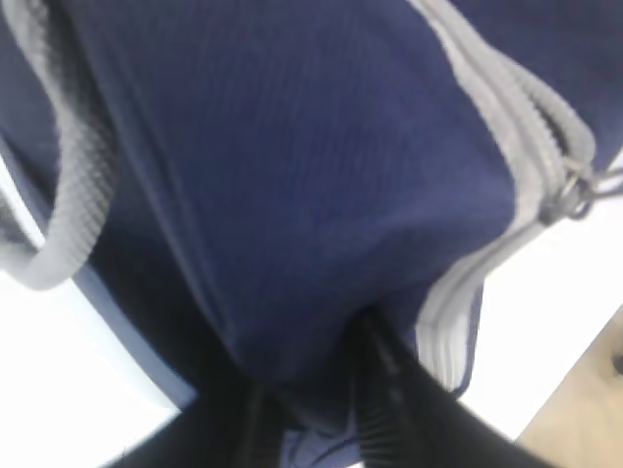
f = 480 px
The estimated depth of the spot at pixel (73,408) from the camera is 24.6 centimetres.
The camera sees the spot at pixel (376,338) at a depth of 10.0 centimetres.
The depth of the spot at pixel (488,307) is 33.0 centimetres.
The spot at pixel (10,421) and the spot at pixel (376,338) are 22.3 centimetres apart.
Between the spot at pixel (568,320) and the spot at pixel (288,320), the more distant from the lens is the spot at pixel (568,320).
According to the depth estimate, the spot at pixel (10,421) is 24.0 centimetres from the camera.
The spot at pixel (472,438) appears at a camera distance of 6.9 centimetres.
